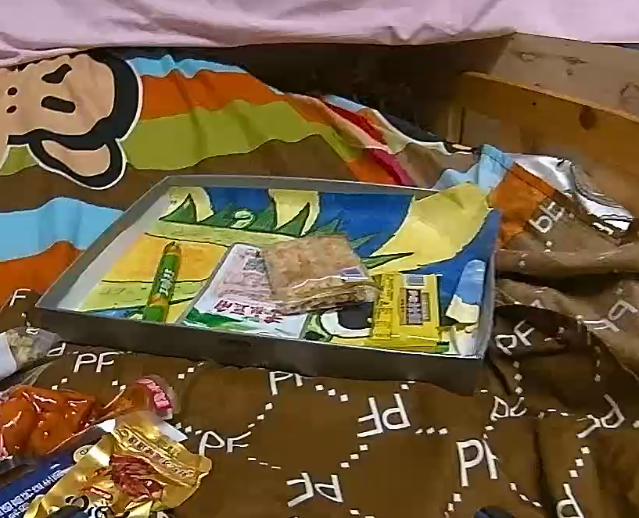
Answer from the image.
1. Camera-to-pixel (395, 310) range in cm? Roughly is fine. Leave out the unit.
43
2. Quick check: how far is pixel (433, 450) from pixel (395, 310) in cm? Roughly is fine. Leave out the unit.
14
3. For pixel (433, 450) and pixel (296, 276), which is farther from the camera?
pixel (296, 276)
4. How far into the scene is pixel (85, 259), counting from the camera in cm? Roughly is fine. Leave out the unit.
51
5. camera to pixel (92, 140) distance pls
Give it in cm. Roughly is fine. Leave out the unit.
65
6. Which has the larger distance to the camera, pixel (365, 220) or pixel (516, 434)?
pixel (365, 220)
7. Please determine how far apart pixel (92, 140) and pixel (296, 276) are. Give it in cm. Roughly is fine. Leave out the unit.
35
